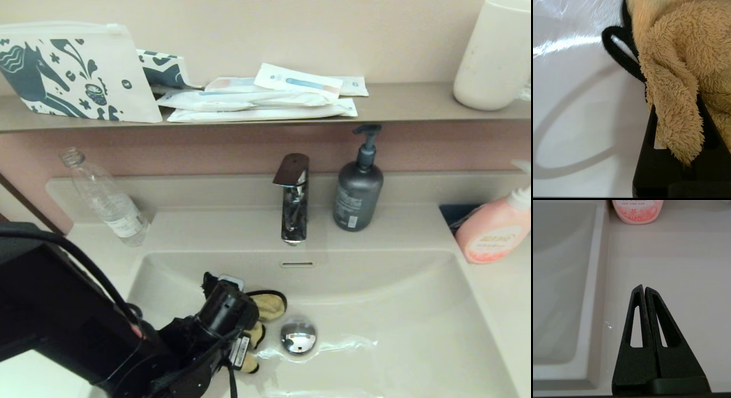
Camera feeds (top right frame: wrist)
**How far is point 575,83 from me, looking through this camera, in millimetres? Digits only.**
159

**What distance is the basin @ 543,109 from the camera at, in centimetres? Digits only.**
15.5

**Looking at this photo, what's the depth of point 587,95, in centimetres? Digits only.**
16.1

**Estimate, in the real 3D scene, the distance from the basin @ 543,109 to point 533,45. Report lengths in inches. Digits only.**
1.9

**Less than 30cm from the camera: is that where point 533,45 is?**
yes

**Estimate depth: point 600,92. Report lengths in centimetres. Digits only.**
16.0

